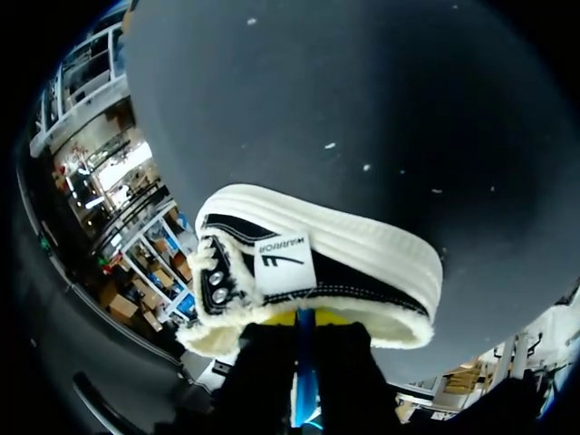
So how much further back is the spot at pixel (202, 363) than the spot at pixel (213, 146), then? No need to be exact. About 308 cm further away.
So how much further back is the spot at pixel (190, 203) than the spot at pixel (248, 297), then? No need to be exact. About 23 cm further away.
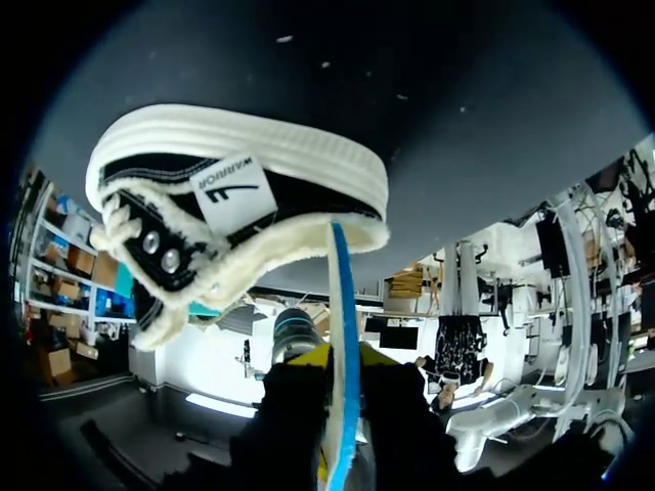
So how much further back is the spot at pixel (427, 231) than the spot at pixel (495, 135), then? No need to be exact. About 14 cm further away.
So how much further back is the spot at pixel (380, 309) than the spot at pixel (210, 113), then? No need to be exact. About 148 cm further away.
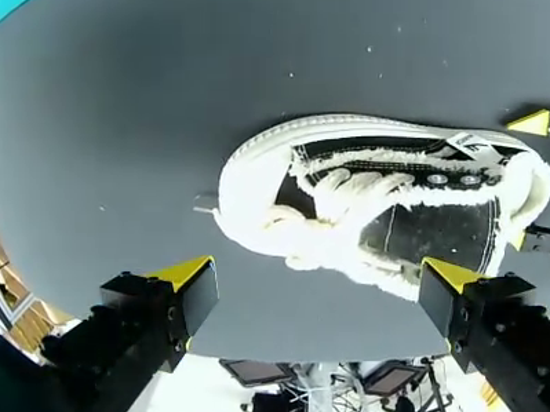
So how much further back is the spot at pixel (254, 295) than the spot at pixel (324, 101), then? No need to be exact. About 9 cm further away.
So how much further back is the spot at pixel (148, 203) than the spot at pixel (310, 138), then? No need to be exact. About 8 cm further away.
